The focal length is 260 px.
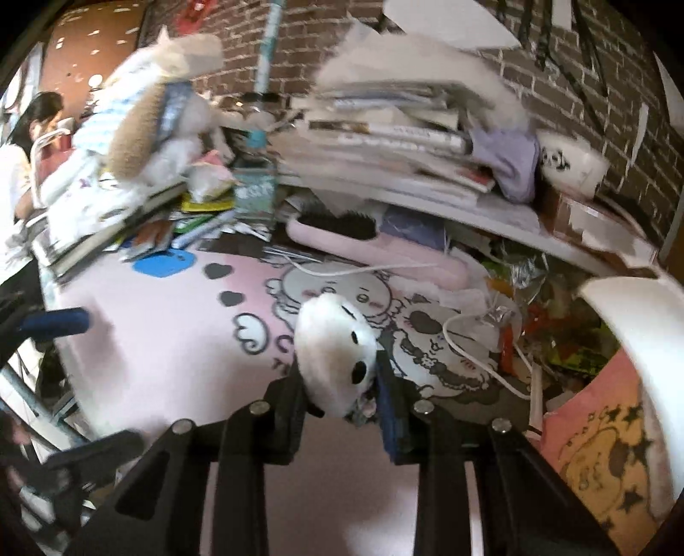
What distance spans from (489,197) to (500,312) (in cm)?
13.2

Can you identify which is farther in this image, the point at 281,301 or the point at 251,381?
the point at 281,301

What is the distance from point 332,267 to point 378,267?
4.5 cm

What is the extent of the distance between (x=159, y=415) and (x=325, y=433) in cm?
10.2

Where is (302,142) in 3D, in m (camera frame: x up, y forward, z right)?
(0.201, 0.314, -0.053)

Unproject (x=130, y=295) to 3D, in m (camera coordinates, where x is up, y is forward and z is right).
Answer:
(-0.005, 0.180, -0.192)

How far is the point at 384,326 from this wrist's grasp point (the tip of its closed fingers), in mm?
85

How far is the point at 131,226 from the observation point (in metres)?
0.232

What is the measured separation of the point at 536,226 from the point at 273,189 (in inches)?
11.36

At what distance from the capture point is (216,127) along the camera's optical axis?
249mm

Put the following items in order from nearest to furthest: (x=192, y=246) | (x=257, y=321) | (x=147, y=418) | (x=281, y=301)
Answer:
(x=147, y=418), (x=257, y=321), (x=281, y=301), (x=192, y=246)

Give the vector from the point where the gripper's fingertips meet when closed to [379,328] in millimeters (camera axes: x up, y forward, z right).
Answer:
(6, 75, 29)

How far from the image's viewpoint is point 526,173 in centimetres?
23.2

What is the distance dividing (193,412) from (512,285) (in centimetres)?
30.9

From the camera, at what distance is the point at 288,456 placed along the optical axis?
65 mm

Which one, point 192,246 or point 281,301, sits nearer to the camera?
point 281,301

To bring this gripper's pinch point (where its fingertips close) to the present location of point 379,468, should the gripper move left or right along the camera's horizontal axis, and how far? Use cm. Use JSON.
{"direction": "right", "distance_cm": 2.0}

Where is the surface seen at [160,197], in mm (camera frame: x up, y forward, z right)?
(117, 257, -229)

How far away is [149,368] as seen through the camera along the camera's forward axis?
0.137 m

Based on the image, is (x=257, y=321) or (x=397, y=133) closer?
(x=257, y=321)

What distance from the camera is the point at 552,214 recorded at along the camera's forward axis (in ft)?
0.675

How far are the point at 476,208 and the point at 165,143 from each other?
346 millimetres

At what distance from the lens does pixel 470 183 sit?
0.761 feet

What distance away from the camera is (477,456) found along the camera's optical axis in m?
0.063

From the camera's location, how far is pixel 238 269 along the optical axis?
0.233 m

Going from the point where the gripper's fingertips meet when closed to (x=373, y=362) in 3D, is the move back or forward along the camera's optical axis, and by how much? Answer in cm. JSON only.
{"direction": "back", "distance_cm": 1.9}

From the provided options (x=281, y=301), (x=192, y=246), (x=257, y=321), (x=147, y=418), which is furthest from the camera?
(x=192, y=246)
